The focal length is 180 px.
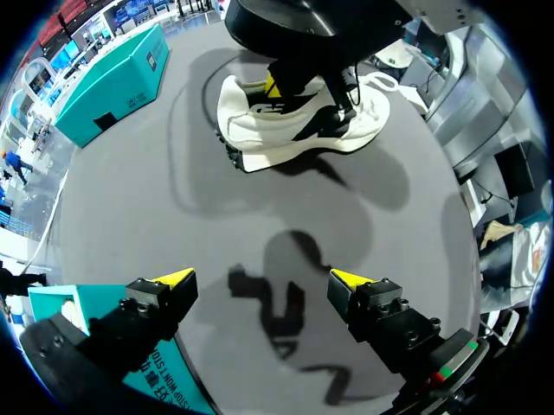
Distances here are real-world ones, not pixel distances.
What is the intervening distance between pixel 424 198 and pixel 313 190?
8.40 inches

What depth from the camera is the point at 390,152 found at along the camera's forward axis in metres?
0.265

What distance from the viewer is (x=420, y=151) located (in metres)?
0.268

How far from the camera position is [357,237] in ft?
0.739

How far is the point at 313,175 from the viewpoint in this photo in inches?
9.91

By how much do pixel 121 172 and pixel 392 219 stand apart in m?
0.477

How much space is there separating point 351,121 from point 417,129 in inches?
9.16

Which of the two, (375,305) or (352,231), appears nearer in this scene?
(375,305)

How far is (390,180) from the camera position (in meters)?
0.249

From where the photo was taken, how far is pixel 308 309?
0.654ft

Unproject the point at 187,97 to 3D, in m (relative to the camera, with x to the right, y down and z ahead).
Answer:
(-0.179, -0.234, 0.309)

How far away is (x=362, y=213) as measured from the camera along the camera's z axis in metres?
0.235

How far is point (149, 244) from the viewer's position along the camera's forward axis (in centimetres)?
22.3

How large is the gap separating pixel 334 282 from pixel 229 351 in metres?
0.191

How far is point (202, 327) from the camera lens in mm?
191

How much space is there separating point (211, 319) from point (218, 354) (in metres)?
0.055

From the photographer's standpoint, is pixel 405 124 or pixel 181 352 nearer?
pixel 181 352

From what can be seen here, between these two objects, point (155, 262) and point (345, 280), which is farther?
point (155, 262)

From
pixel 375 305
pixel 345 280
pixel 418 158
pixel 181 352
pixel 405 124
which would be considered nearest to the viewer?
pixel 375 305

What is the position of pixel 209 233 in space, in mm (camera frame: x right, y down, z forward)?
(-82, 35, 228)

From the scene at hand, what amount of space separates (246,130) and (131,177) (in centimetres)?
23.6

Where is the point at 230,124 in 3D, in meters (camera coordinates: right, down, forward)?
(-0.044, -0.089, 0.180)

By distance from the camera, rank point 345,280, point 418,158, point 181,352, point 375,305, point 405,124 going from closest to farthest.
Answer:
point 375,305, point 345,280, point 181,352, point 418,158, point 405,124
